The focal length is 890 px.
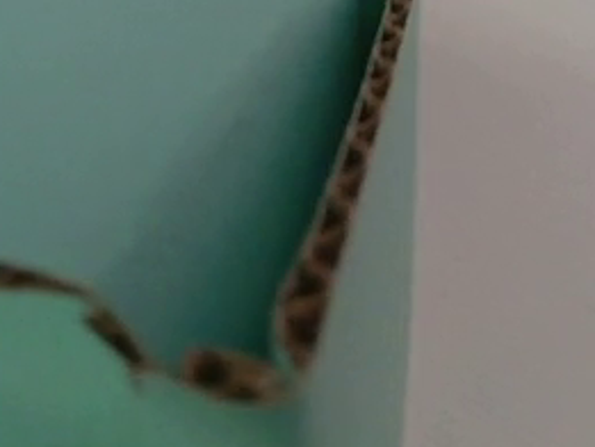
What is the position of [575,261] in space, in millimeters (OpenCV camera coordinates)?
(76, 10, 239)

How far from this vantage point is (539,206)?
9.74 inches

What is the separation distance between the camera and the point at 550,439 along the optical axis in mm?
219

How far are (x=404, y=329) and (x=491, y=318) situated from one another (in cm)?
2.4

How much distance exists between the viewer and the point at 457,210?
0.815ft

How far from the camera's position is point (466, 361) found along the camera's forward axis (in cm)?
22.9

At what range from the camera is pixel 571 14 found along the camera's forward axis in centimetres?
27.6

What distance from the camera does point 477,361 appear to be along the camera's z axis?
22.9 centimetres

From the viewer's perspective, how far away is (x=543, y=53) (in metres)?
0.270

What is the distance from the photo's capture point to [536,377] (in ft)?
0.741

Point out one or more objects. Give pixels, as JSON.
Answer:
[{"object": "box", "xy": [58, 343]}]

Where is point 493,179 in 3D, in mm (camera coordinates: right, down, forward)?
(56, -13, 252)
